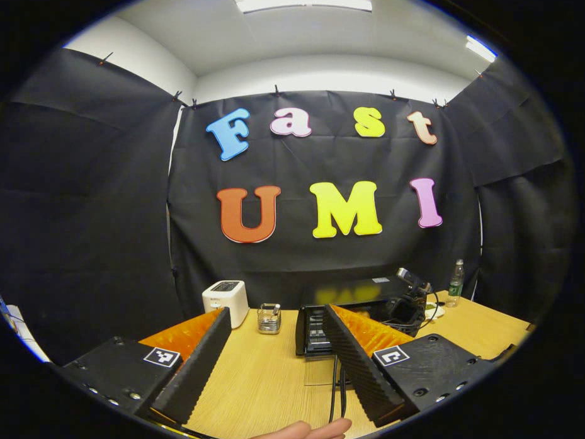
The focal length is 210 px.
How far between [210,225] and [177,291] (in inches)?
16.25

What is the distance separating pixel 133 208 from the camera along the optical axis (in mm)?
642

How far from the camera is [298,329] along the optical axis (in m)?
0.387

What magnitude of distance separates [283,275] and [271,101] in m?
1.061

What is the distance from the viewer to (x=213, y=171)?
916 millimetres

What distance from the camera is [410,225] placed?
0.848 m

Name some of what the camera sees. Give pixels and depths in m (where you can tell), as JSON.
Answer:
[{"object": "white toaster", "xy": [226, 298], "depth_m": 0.535}, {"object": "wooden worktop", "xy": [262, 381]}]

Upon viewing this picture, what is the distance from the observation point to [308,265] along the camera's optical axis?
33.37 inches

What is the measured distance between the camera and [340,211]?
0.891m

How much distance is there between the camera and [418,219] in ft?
2.785

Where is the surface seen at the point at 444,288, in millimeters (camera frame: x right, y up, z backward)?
(824, -409, -791)

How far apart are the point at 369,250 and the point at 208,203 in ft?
2.567

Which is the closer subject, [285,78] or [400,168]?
[400,168]

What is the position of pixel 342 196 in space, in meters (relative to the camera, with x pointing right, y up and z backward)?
(0.231, 0.122, -0.906)

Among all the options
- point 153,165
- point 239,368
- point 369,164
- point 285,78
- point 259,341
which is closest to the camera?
point 239,368

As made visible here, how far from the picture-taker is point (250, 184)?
3.003 feet

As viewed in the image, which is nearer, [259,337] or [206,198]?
[259,337]

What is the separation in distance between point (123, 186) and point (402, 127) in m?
1.453
